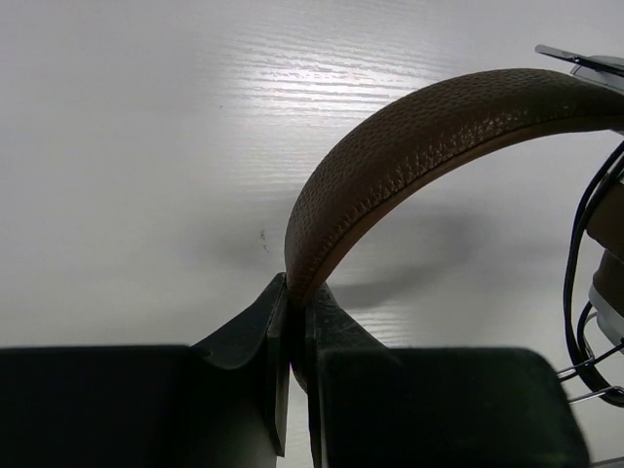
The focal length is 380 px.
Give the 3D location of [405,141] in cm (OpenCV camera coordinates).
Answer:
(2.3, -2.5, 9.6)

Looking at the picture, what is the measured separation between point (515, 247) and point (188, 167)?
21.3cm

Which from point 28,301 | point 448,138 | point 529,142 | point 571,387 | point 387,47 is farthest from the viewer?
point 571,387

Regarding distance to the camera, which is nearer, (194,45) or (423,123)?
(423,123)

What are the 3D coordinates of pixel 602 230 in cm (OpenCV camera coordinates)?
(11.0, -0.3, 14.4)

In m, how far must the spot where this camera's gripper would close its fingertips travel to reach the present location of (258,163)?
0.086

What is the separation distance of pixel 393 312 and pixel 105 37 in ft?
0.708

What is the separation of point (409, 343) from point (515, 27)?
20.9cm

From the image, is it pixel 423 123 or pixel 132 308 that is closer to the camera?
pixel 423 123

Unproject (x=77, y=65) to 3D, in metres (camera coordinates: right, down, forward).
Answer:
(-0.114, -0.084, 0.182)

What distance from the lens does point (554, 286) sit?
267mm

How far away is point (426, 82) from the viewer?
226 millimetres

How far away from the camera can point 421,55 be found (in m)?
0.223

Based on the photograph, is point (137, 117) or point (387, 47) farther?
point (387, 47)

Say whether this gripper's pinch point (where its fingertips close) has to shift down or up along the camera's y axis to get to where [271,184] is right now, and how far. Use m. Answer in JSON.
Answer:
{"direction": "up", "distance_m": 0.046}

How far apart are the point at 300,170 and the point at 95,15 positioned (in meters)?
0.124

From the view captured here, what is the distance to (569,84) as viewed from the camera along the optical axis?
0.093m

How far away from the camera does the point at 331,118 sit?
215 millimetres

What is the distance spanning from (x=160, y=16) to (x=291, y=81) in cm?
7.1

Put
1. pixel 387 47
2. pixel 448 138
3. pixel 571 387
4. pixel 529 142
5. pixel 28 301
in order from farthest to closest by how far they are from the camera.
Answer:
pixel 571 387 > pixel 529 142 > pixel 387 47 > pixel 28 301 > pixel 448 138

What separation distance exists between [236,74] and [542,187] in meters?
0.209

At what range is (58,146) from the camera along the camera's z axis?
18.4cm

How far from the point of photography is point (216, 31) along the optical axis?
0.195 metres

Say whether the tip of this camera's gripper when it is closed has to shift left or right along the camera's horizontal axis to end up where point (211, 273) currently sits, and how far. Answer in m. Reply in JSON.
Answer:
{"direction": "left", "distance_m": 0.051}

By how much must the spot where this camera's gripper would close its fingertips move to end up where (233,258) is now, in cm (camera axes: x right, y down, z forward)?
(-3.9, -0.5, 6.2)

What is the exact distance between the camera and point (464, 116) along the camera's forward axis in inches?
3.61

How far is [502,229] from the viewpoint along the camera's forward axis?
0.824 ft
